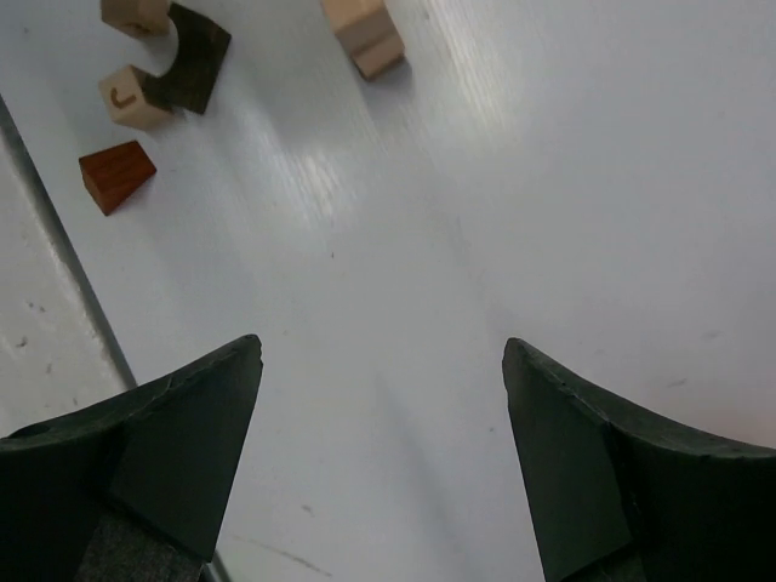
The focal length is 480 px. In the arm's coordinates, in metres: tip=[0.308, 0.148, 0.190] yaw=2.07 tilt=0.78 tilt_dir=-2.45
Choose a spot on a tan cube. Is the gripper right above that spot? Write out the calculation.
Tan cube: pixel (130, 109)
Where the gripper would land: (441, 286)
Gap right in the picture ≈ -0.208 m
Gap up in the picture ≈ 0.119 m
Picture right, in the arm's axes = (cos(yaw), sin(yaw)) = (cos(2.07), sin(2.07)) = (-0.479, 0.878)
Picture up, in the arm's axes = (-sin(yaw), cos(yaw)) = (-0.878, -0.479)
Move = gap right × picture right + gap up × picture up = -0.208 × (-0.479, 0.878) + 0.119 × (-0.878, -0.479) = (-0.005, -0.240) m
New position = tip + move = (0.308, 0.148) + (-0.005, -0.240) = (0.303, -0.092) m
Length of the move = √((-0.005)² + (-0.240)²) = 0.240 m
Lined up (within 0.02 m)? 0.240 ≥ 0.02, so no
